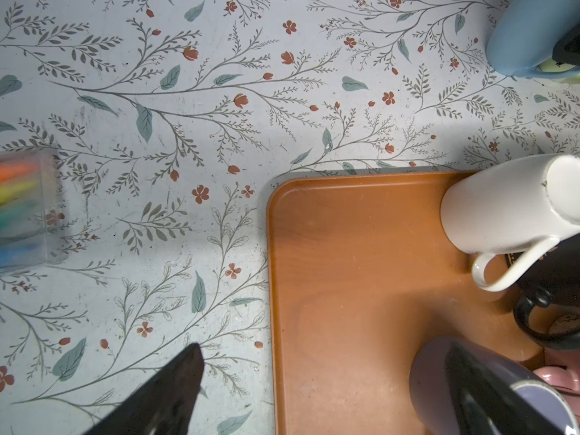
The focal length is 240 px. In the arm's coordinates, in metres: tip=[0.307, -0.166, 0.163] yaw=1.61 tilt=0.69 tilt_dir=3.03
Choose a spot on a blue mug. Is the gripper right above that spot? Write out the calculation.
Blue mug: at (534, 24)
Where the gripper would land: (302, 309)
Gap right in the picture ≈ 0.239 m
Gap up in the picture ≈ 0.271 m
Picture right, in the arm's axes = (cos(yaw), sin(yaw)) = (cos(1.61), sin(1.61)) = (-0.039, 0.999)
Picture up, in the arm's axes = (-sin(yaw), cos(yaw)) = (-0.999, -0.039)
Move = gap right · picture right + gap up · picture up = 0.239 · (-0.039, 0.999) + 0.271 · (-0.999, -0.039) = (-0.280, 0.228) m
Target = tip + move = (0.307, -0.166) + (-0.280, 0.228) = (0.027, 0.062) m
Distance to move = √((-0.280)² + 0.228²) = 0.361 m
Lined up (within 0.02 m)? 0.361 ≥ 0.02, so no
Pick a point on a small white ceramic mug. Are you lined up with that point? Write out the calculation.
Small white ceramic mug: at (531, 201)
Where the gripper would land: (302, 309)
Gap right in the picture ≈ 0.166 m
Gap up in the picture ≈ 0.080 m
Picture right, in the arm's axes = (cos(yaw), sin(yaw)) = (cos(1.61), sin(1.61)) = (-0.039, 0.999)
Picture up, in the arm's axes = (-sin(yaw), cos(yaw)) = (-0.999, -0.039)
Move = gap right · picture right + gap up · picture up = 0.166 · (-0.039, 0.999) + 0.080 · (-0.999, -0.039) = (-0.086, 0.163) m
Target = tip + move = (0.307, -0.166) + (-0.086, 0.163) = (0.221, -0.003) m
Distance to move = √((-0.086)² + 0.163²) = 0.184 m
Lined up (within 0.02 m)? 0.184 ≥ 0.02, so no
